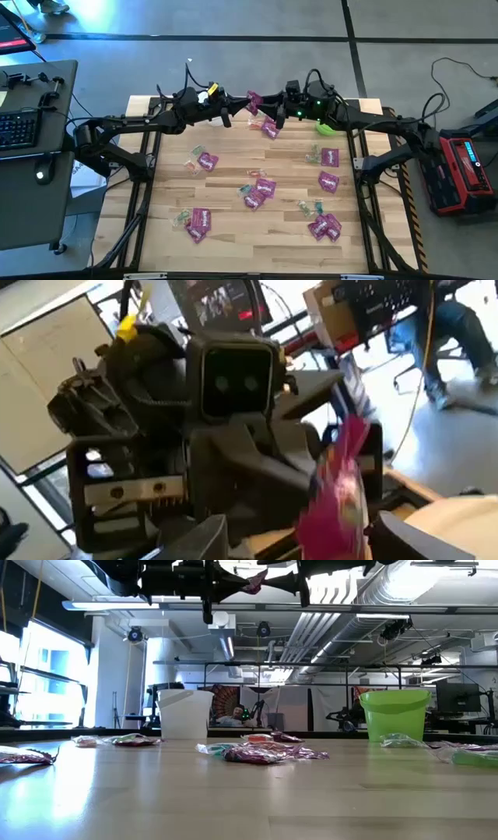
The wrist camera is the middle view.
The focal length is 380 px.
<question>how far left right up down to get on the packet at (337,529)</question>
<answer>right: 0.9 centimetres, then up: 0.4 centimetres</answer>
<question>From the camera, how far is the packet at (337,529)?</question>
<answer>10.2 centimetres</answer>
